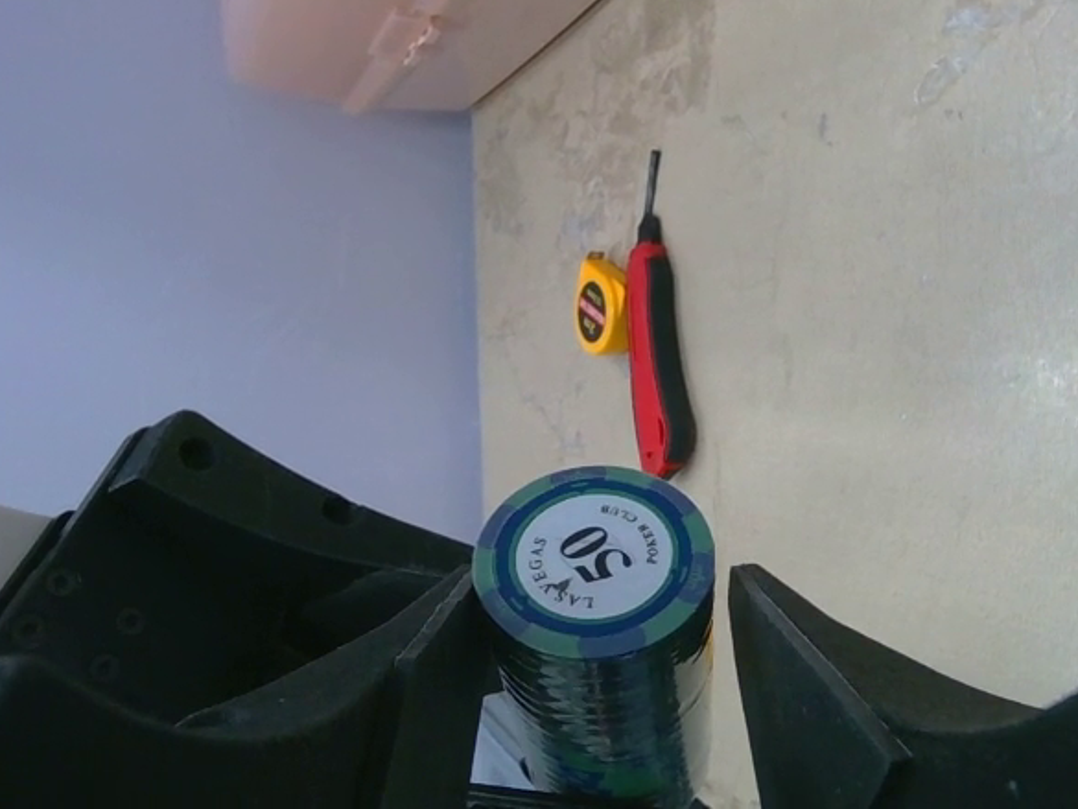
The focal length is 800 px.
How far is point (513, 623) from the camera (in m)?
0.119
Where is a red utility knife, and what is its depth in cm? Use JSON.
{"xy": [660, 404], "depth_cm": 46.0}
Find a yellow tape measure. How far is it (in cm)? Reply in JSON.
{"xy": [601, 279], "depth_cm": 51.4}
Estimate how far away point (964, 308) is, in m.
0.304
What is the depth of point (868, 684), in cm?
8.1
